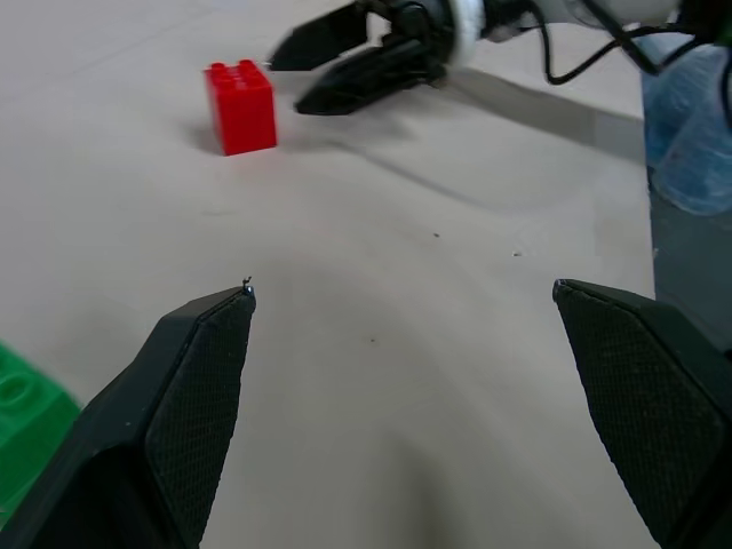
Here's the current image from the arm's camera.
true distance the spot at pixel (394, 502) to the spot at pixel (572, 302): 84 millimeters.
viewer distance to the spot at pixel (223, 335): 82 millimeters.
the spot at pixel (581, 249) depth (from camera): 227 millimeters.
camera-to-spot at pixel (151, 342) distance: 71 millimeters.
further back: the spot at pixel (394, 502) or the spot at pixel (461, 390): The spot at pixel (461, 390).
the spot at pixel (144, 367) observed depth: 66 millimeters.
